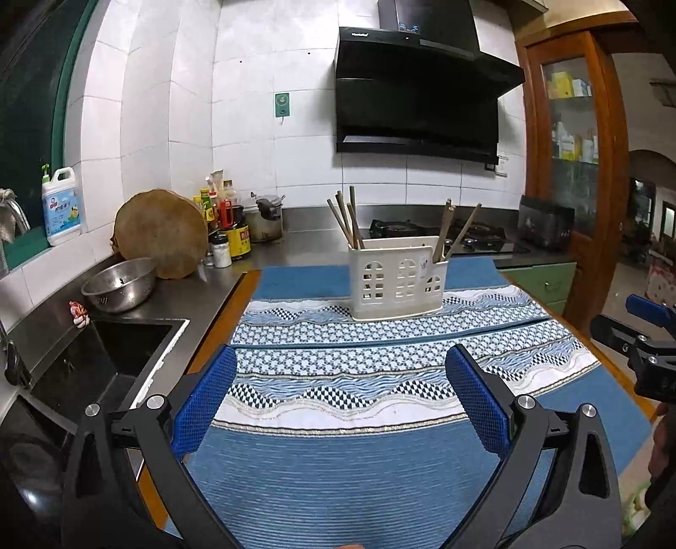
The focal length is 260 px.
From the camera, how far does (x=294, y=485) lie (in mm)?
203

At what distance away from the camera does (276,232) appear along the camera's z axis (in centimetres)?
111.1

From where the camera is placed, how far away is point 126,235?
2.167ft

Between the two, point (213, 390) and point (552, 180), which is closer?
point (213, 390)

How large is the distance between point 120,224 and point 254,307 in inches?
24.52

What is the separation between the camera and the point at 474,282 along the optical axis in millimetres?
621

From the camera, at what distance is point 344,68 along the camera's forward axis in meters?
0.900

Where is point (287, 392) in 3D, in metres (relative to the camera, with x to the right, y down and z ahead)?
(-0.075, 0.167, 0.332)

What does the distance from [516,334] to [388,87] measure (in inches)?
45.29

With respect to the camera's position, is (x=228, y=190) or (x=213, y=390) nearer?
(x=213, y=390)

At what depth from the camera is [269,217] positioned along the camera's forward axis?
974mm

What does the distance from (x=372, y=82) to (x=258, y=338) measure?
3.848 feet

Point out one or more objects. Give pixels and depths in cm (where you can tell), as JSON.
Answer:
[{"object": "black sink", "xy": [105, 359]}, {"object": "round wooden board", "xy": [162, 235], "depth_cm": 68.6}, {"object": "white plastic utensil holder", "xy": [397, 281], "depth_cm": 46.8}, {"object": "steel colander", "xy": [120, 285]}, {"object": "blue patterned mat", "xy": [338, 464], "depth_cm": 22.9}]

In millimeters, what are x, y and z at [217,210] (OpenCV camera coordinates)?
(-449, -230, 859)

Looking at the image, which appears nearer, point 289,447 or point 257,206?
point 289,447

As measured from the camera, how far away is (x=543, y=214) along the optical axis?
37.36 inches

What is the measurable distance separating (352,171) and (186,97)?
33.91 inches

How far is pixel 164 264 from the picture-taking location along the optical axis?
0.721 m
